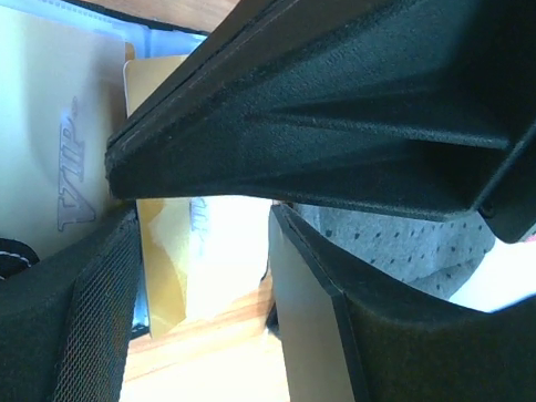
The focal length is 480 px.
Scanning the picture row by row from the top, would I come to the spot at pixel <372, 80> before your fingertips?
Yes.

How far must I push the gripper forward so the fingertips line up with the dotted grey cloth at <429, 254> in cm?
8.9 cm from the fingertips.

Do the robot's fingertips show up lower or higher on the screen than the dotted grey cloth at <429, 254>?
In the photo, the robot's fingertips appear higher than the dotted grey cloth at <429, 254>.

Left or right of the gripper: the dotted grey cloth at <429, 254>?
I'm going with right.

